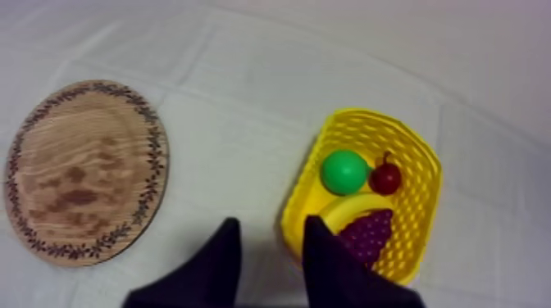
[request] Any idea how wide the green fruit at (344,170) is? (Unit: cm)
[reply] Probably around 6.2cm.
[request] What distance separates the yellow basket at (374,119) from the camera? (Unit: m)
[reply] 0.409m.
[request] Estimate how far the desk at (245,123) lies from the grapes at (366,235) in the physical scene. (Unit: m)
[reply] 0.242m or so.
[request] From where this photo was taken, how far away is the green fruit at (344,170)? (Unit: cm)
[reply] Roughly 42.1cm from the viewpoint.
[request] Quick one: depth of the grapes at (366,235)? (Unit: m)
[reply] 0.397m from the camera.
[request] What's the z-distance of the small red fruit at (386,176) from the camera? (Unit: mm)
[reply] 441mm, roughly.
